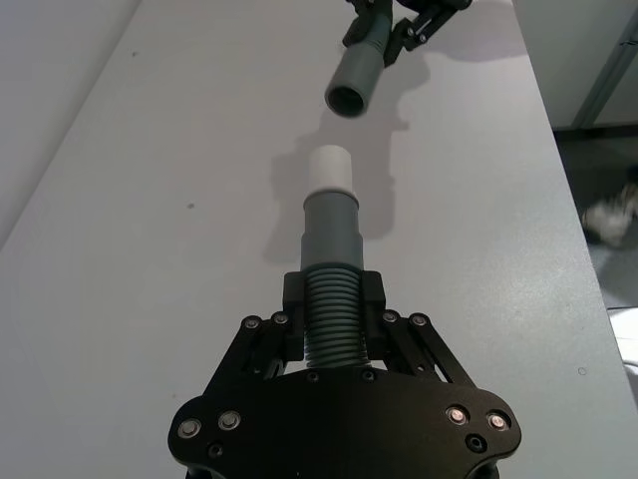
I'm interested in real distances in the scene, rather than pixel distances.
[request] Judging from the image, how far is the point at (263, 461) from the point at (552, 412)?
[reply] about 20.9 centimeters
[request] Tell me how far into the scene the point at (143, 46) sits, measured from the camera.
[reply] about 46.1 centimeters
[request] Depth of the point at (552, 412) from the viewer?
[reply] about 23.1 centimeters
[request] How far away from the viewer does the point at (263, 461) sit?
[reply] about 9.7 centimeters
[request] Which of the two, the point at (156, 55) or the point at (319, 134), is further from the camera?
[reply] the point at (156, 55)
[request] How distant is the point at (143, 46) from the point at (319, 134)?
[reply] about 26.3 centimeters
